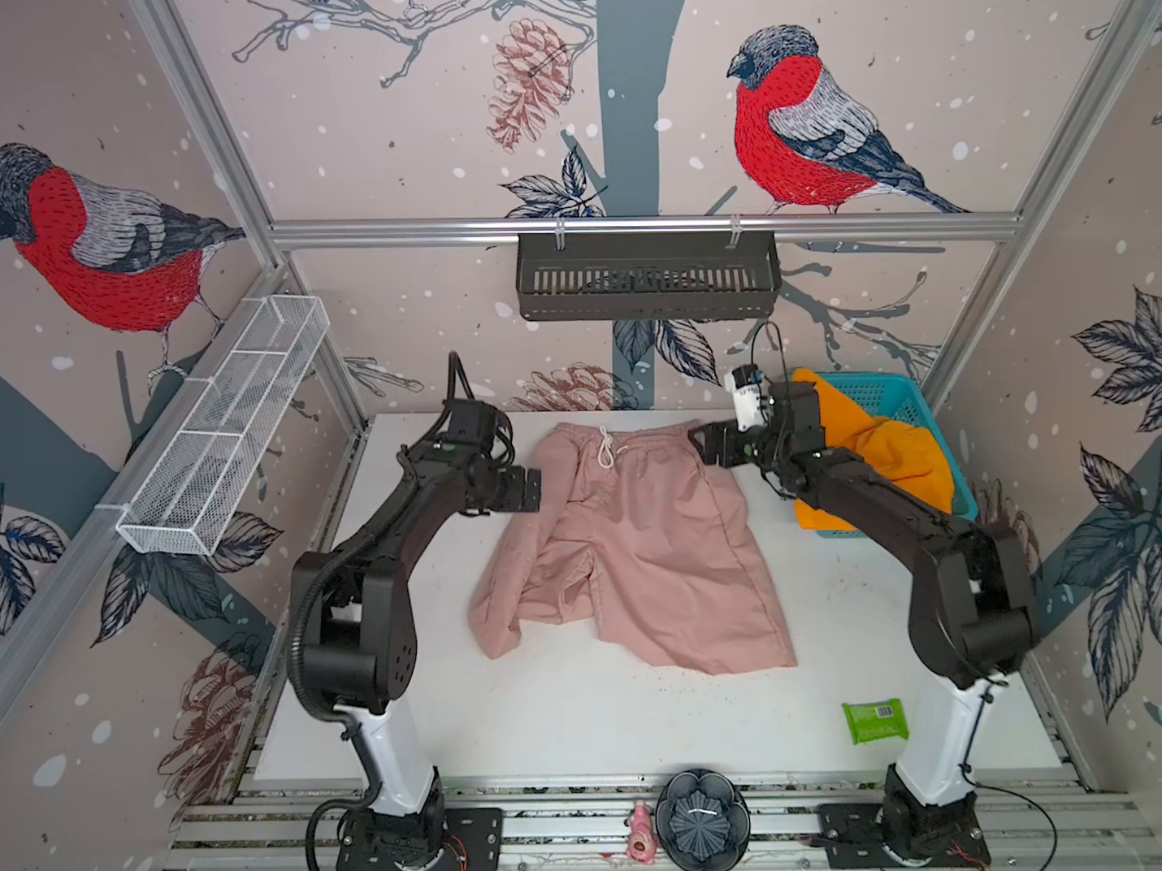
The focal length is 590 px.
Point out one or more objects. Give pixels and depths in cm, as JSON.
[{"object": "black hanging shelf basket", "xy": [732, 275], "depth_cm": 95.5}]
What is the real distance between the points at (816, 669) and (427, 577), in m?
0.634
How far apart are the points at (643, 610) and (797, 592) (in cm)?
25.7
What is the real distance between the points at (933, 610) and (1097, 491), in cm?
47.4
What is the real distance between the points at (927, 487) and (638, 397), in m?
0.565
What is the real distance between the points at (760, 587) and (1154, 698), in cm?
49.6
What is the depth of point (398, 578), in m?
0.500
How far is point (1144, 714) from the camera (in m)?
0.743
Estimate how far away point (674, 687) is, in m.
0.873
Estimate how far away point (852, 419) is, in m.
1.163
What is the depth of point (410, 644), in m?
0.541
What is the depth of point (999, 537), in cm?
53.4
